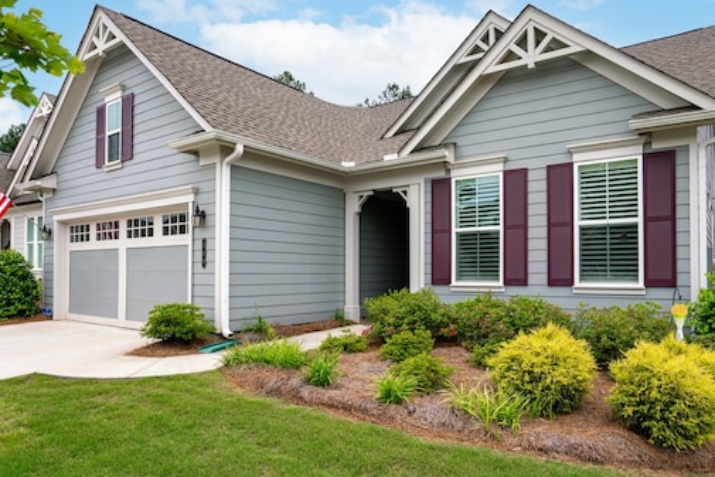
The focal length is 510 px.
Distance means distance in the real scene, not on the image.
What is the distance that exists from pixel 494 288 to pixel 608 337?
2.80 meters

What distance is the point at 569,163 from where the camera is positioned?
7.98 meters

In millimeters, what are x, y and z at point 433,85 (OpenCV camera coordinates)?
(1557, -3107, 10228)

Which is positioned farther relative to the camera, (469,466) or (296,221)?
(296,221)

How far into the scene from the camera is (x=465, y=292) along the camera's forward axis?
9042 mm

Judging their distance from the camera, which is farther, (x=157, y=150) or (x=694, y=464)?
(x=157, y=150)

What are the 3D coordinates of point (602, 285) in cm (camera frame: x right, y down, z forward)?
(367, 70, 762)

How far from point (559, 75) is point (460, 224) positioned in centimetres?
299

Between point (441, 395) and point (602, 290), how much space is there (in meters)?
3.84

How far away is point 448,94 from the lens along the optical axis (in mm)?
9752

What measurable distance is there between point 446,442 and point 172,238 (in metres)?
7.26

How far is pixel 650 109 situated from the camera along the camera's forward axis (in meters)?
7.34

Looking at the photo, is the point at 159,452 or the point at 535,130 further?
the point at 535,130

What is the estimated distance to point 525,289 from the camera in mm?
8385

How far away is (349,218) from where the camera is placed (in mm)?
11174

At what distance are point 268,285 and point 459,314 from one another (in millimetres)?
3742

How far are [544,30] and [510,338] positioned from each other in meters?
4.86

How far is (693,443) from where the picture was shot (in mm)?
3805

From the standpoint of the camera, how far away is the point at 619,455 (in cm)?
384

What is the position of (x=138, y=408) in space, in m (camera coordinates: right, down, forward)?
(-2.08, 1.61, 5.03)

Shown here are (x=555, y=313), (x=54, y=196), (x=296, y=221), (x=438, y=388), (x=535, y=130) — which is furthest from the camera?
(x=54, y=196)

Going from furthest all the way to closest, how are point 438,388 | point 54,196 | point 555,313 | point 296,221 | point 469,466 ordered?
point 54,196
point 296,221
point 555,313
point 438,388
point 469,466

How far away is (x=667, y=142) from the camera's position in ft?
23.5
